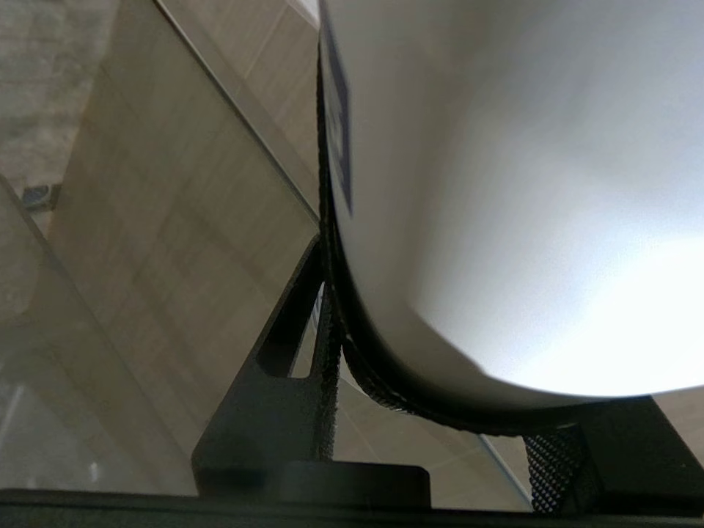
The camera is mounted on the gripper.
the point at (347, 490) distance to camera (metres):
0.06
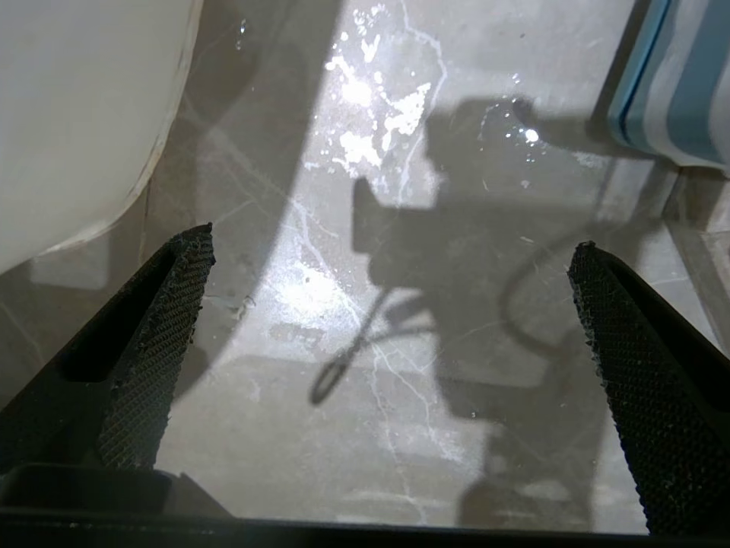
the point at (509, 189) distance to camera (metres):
0.32
